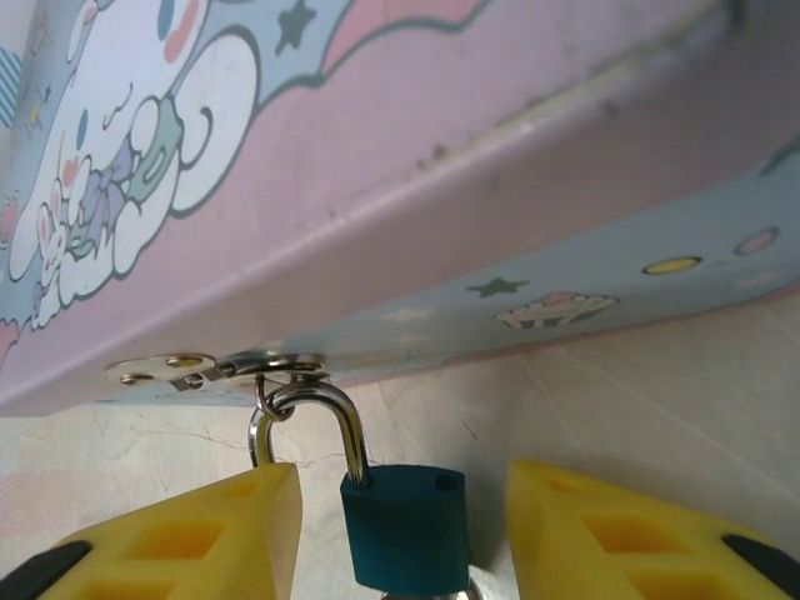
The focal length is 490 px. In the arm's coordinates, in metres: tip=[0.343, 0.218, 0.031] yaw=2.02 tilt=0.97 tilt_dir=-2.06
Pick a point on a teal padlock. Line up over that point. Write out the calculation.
Teal padlock: pixel (406, 526)
Where the gripper would land: (411, 485)
Gap right in the image ≈ 0.000 m
Gap up in the image ≈ -0.007 m
Image right, in the arm's axes = (cos(yaw), sin(yaw)) = (cos(2.02), sin(2.02)) = (-0.434, 0.901)
Image up, in the arm's axes = (-sin(yaw), cos(yaw)) = (-0.901, -0.434)
Move = gap right × image right + gap up × image up = 0.000 × (-0.434, 0.901) + (-0.007) × (-0.901, -0.434) = (0.006, 0.003) m
Target = tip + move = (0.343, 0.218) + (0.006, 0.003) = (0.349, 0.221) m
Length of the move = √(0.006² + 0.003²) = 0.007 m
Lined up before the move (within 0.02 m)? 0.007 < 0.02, so yes
